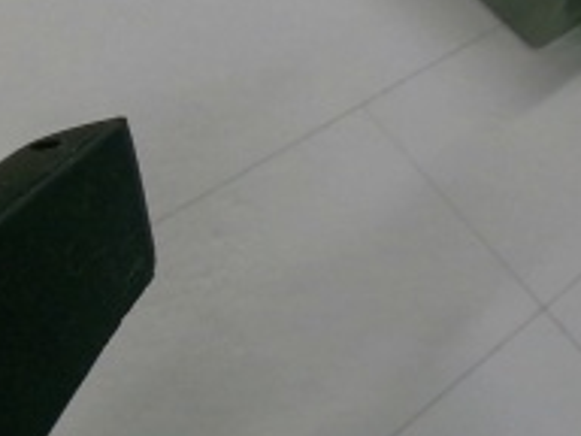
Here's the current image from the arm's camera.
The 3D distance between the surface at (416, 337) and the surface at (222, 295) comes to 0.058 m.
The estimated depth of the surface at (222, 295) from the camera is 0.199 m.
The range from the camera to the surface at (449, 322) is 0.191 m.
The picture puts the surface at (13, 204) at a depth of 0.072 m.
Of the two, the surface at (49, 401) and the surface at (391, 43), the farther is the surface at (391, 43).
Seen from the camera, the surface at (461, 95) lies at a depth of 0.229 m.
